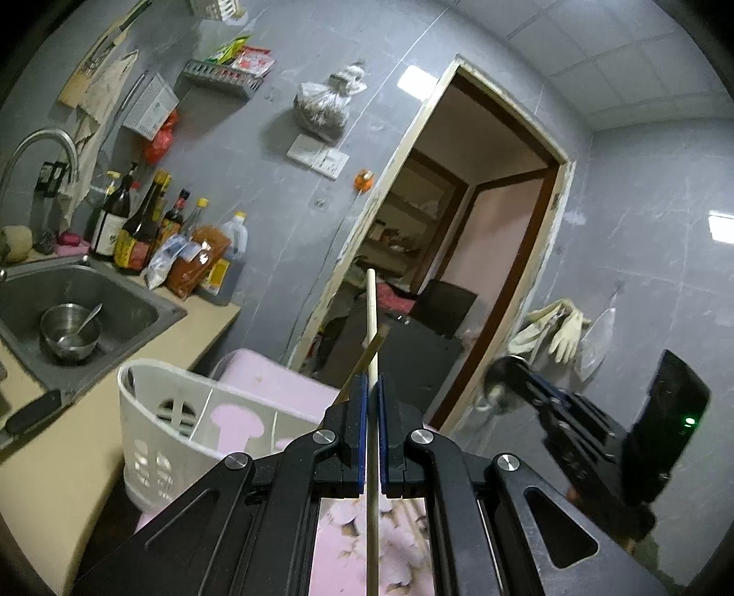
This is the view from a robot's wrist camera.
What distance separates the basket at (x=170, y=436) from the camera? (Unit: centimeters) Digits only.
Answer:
12.5
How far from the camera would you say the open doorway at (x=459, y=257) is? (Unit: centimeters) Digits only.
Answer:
195.0
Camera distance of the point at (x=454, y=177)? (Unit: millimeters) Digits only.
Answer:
2107
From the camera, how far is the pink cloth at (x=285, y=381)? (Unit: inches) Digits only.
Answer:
19.4
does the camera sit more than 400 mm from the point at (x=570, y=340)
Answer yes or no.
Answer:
Yes.
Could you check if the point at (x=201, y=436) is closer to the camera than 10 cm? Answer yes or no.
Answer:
No.
